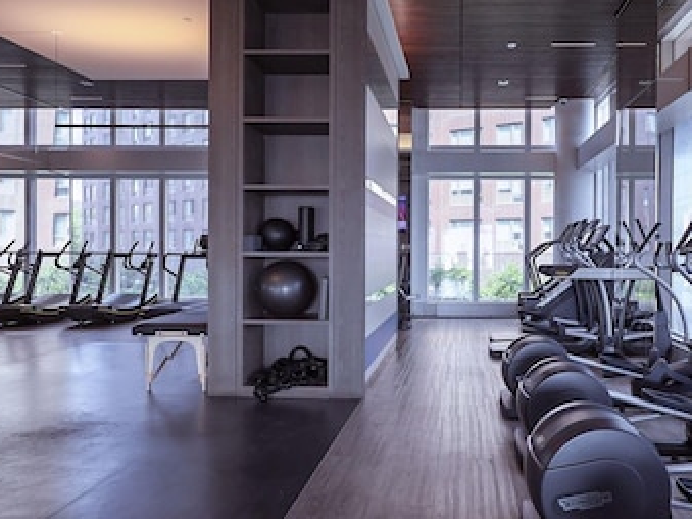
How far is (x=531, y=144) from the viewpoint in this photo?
1320 centimetres

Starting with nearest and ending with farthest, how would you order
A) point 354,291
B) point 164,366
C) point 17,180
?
point 354,291
point 164,366
point 17,180

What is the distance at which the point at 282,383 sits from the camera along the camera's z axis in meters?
5.84

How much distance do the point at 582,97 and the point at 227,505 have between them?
10.1 meters

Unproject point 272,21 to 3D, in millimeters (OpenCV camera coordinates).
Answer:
(-607, -2035, 6371)

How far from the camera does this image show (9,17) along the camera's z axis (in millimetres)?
6987

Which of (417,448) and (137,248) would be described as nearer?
(417,448)

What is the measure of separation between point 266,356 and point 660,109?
513 centimetres

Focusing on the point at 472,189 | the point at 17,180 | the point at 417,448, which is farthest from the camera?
the point at 472,189

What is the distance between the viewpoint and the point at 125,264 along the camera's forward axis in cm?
1212

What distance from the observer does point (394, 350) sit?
8.84 meters

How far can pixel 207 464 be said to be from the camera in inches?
158

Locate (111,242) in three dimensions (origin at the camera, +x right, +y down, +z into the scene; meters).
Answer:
(-4.17, -0.31, 13.69)

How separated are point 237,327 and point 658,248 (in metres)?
3.59

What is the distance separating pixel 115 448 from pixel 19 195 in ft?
27.4

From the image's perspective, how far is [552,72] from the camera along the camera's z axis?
10.1m

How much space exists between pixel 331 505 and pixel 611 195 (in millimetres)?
8929

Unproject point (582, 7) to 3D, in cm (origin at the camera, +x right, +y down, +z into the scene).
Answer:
(249, -264, 743)

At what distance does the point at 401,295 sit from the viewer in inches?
450

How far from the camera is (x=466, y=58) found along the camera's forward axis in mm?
9589

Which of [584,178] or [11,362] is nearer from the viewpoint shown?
[11,362]

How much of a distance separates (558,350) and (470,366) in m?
2.50

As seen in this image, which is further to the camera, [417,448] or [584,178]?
[584,178]
